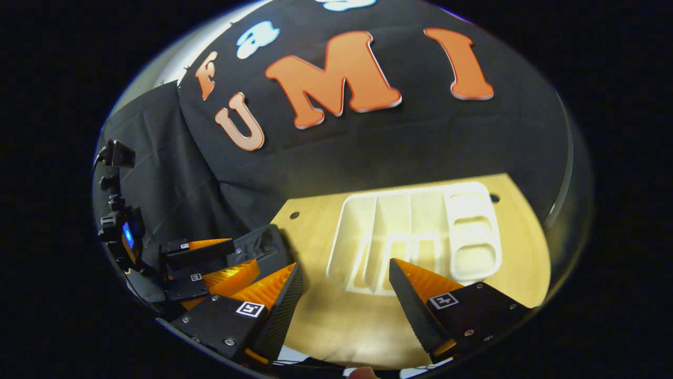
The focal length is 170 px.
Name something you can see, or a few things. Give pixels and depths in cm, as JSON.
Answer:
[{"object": "bookshelf", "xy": [420, 237], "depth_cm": 41.5}, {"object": "worktop", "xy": [336, 321], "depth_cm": 29.6}]

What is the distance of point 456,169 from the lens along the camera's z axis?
0.470m

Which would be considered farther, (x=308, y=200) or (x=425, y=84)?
(x=308, y=200)

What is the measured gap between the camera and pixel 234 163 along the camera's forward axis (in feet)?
2.461

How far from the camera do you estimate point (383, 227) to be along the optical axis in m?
0.447

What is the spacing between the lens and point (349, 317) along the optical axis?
11.72 inches

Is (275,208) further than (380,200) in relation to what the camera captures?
Yes

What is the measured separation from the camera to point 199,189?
707 mm

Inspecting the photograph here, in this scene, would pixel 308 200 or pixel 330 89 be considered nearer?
pixel 330 89

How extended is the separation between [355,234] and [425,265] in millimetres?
206

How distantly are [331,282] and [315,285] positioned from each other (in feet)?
0.172

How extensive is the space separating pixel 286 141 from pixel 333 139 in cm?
18.3

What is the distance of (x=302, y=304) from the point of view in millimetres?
371

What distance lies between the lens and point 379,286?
34.7 centimetres

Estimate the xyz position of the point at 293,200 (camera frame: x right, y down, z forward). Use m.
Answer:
(-0.237, 0.039, 0.874)

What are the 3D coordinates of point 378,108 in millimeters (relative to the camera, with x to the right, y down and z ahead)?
(110, -261, 392)

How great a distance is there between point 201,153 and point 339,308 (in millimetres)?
1104

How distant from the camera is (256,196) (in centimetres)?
94.5
